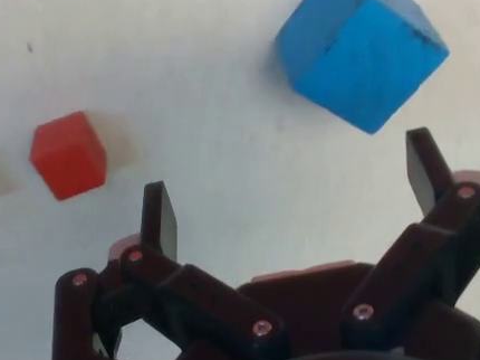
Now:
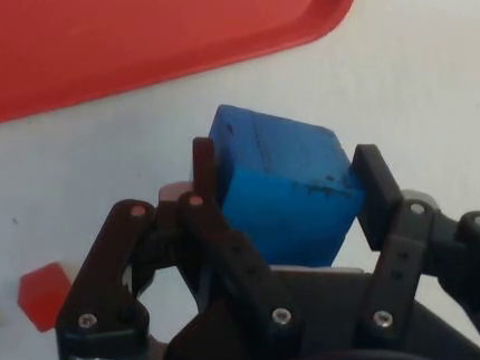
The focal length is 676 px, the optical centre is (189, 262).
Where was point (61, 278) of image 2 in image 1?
[88, 134]
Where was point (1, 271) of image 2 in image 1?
[11, 118]
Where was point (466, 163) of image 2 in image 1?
out of view
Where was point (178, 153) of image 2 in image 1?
out of view
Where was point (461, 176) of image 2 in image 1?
out of view
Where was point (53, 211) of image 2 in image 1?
[80, 40]
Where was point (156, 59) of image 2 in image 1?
out of view
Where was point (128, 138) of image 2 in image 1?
out of view
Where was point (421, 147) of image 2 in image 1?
out of view
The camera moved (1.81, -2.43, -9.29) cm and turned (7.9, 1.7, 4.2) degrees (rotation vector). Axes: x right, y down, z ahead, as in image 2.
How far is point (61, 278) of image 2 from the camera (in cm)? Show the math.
Match in image 1: (88, 134)
Lens distortion: small
Without the rotation = (88, 134) rotated by (-7.9, -1.7, -4.2) degrees = (63, 237)
Shift in y = 237 - 278 = -41 px
Pixels from centre = 237 - 262 = -25 px
Depth = (focal length * move down - pixels from centre * move ahead) / shift = (676 * (-2.43) - (-25) * (-9.29)) / (-41) = (-1642.68 - 232.25) / (-41) = -1874.93 / (-41) = 45.7 cm
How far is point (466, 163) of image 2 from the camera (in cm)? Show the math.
Match in image 1: out of view, so can't triangulate
Depth ~ 45.1 cm
